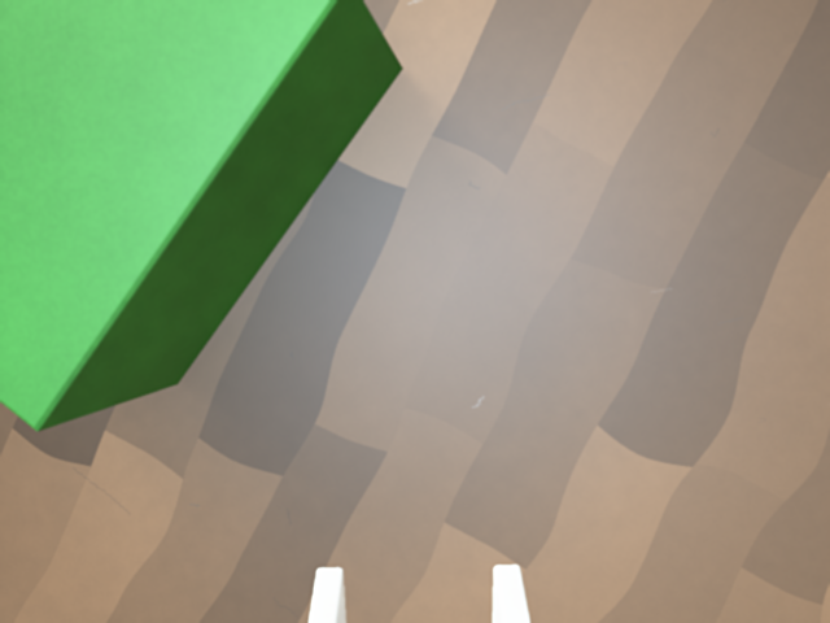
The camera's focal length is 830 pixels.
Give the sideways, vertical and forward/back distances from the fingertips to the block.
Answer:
The fingertips need to go 3.8 cm to the left, 5.8 cm up and 2.6 cm forward.
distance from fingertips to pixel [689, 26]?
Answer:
About 12.1 cm straight-line.
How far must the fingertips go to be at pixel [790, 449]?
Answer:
Approximately 8.8 cm.
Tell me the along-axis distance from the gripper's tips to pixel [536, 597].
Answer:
Approximately 4.3 cm.
